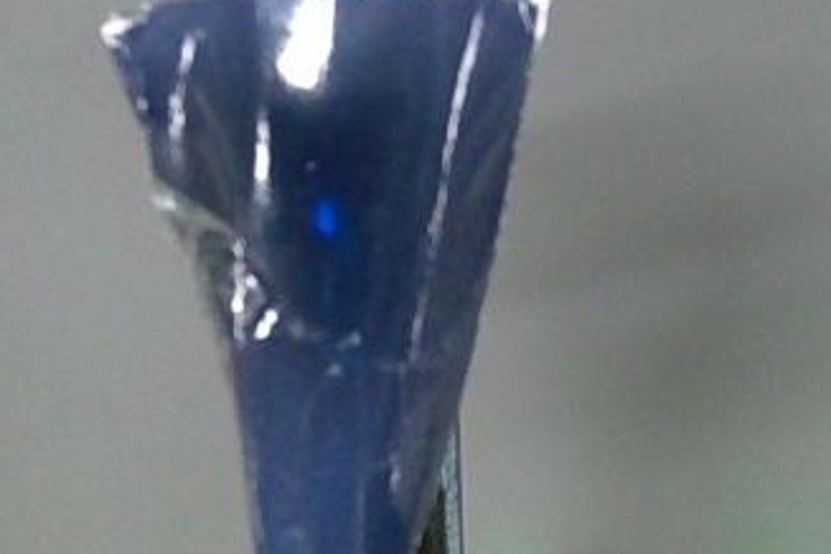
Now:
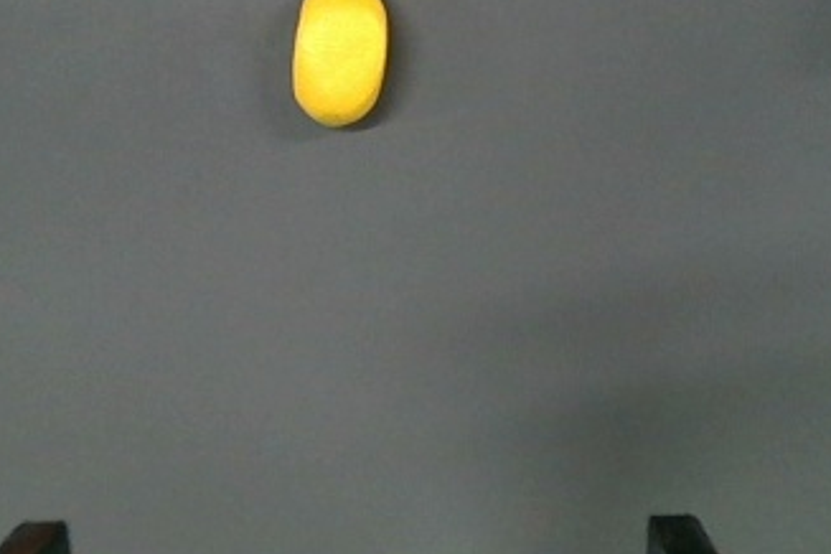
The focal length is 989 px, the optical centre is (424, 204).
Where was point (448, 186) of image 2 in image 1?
hidden
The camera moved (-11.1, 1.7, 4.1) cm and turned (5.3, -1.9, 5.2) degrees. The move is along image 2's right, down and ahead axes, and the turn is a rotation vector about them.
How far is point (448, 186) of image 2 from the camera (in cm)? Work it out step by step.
Match in image 1: hidden, so can't triangulate
Depth ≈ 57.9 cm
